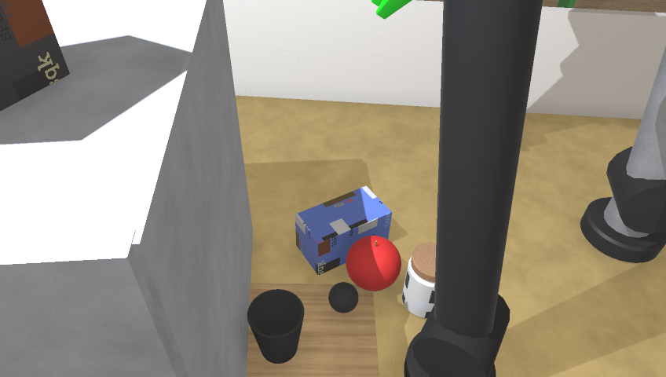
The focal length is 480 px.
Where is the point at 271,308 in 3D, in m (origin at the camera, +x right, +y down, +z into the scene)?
(-0.081, 0.157, 0.623)

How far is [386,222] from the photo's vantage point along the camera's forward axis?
0.74 metres

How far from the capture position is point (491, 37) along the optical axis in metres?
0.31

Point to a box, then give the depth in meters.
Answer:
(339,227), 0.704 meters

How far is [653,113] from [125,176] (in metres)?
0.67

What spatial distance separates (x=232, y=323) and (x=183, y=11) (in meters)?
0.31

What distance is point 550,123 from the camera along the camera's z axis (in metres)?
1.05

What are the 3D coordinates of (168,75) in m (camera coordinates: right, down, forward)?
(-0.112, -0.077, 0.324)

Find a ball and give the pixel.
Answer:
(343, 297)

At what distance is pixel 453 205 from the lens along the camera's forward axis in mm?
402

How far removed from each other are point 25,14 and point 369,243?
496 mm

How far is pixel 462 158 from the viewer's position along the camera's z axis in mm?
370

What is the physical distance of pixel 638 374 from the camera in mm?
621

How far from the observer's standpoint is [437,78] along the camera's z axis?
104.4 centimetres

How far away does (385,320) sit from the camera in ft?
2.20

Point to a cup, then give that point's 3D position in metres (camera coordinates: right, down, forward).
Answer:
(276, 321), at (-0.075, 0.179, 0.640)

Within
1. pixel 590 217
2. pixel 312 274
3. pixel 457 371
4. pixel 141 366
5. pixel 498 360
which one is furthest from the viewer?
pixel 590 217

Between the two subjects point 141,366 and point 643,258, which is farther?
point 643,258

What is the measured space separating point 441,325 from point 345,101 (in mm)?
689

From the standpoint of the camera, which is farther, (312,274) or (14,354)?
(312,274)
